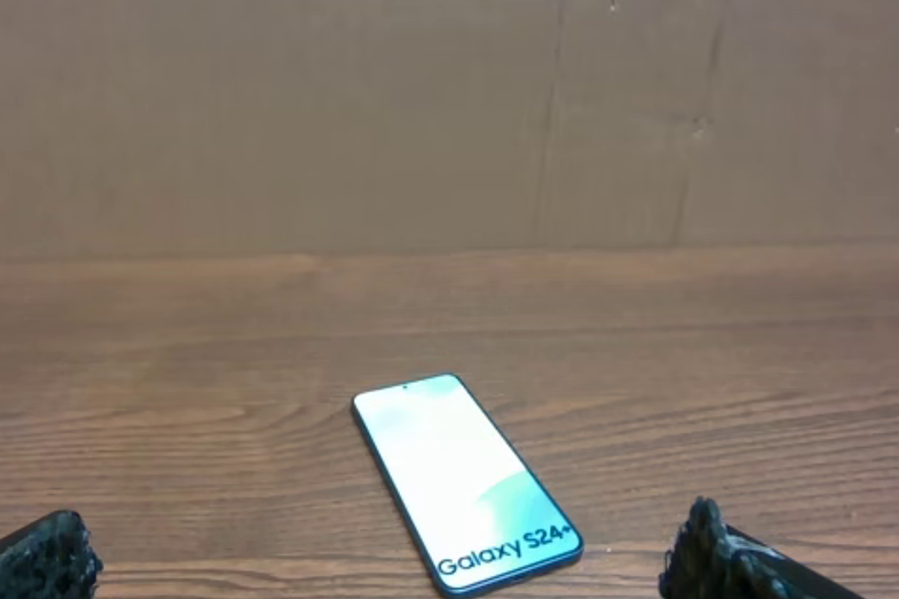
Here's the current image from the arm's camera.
the phone seen at column 496, row 535 side relative to gripper (left/right)	right
the phone seen at column 496, row 535 offset from the gripper tips along pointing direction	15.2 cm
